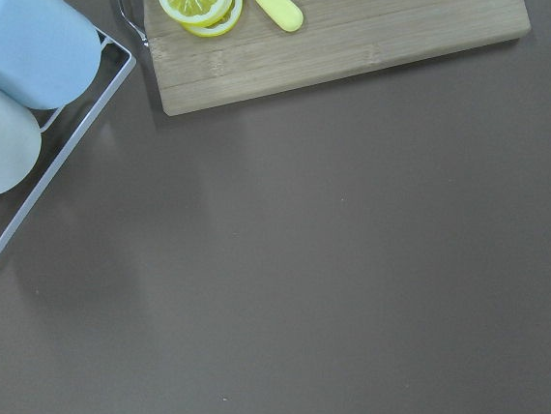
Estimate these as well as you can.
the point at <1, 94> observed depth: 286 millimetres
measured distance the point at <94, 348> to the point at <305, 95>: 288 millimetres
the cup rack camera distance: 392 millimetres
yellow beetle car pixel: Not in this picture
